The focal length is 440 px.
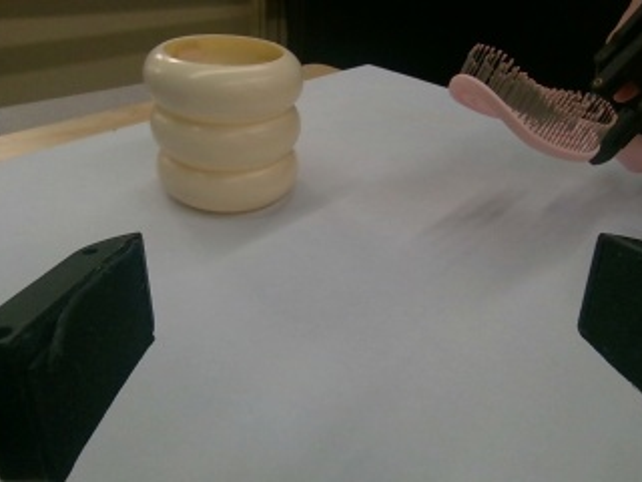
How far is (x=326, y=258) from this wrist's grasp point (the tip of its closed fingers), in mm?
167

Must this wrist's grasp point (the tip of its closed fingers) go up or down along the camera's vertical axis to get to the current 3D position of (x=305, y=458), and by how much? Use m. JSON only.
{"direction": "down", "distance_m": 0.086}

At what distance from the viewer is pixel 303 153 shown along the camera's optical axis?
1.301ft

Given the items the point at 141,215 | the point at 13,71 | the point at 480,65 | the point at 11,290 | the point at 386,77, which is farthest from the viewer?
the point at 13,71

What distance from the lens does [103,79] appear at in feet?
4.850

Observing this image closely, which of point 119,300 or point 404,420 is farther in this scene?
point 404,420

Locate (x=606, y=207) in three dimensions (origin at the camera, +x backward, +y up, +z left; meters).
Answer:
(-0.354, 0.027, -0.233)

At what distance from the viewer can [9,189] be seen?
1.035 ft

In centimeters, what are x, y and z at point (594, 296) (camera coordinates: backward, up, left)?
(-9.1, -1.2, -5.7)

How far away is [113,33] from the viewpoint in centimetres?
143.5

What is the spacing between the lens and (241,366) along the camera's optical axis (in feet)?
0.683

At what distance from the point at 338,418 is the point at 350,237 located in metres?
0.135

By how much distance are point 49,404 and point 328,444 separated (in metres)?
0.141

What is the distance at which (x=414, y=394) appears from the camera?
203 millimetres

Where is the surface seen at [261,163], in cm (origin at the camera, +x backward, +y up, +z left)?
(-29.1, 5.2, 4.0)

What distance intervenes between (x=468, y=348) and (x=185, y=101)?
211 millimetres

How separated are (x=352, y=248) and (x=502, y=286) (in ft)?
0.317

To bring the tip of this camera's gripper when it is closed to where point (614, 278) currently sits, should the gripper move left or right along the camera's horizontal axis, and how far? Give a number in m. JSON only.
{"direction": "right", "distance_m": 0.049}

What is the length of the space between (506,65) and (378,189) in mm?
128

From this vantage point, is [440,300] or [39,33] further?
[39,33]

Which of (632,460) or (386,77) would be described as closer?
(632,460)

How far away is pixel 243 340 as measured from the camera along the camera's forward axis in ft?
0.727

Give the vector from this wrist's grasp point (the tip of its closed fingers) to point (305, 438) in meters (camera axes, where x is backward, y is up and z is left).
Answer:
(-0.070, -0.081, 0.016)

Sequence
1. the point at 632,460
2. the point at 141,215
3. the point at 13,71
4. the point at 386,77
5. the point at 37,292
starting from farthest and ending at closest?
the point at 13,71
the point at 386,77
the point at 141,215
the point at 632,460
the point at 37,292

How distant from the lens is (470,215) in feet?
1.086

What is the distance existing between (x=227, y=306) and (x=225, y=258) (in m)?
0.042

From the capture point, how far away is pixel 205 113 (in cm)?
25.9
